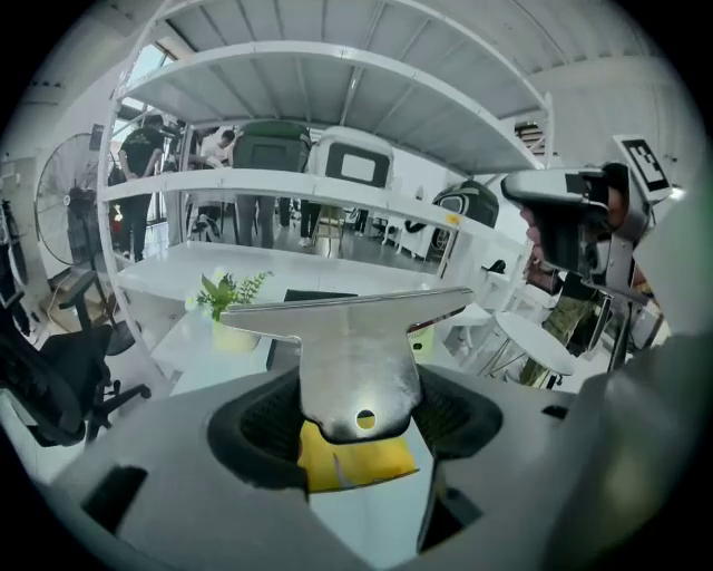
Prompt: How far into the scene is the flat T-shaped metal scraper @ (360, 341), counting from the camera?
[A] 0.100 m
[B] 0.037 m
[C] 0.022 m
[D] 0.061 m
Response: A

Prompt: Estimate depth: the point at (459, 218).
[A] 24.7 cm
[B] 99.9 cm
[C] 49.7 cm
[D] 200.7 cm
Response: C

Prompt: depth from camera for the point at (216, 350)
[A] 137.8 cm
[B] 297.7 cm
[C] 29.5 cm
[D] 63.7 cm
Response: C

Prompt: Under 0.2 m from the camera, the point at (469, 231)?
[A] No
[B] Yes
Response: A

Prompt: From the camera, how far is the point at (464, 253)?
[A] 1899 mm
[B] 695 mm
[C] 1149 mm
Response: C

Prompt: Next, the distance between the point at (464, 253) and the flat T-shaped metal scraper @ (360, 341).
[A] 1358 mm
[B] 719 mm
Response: A

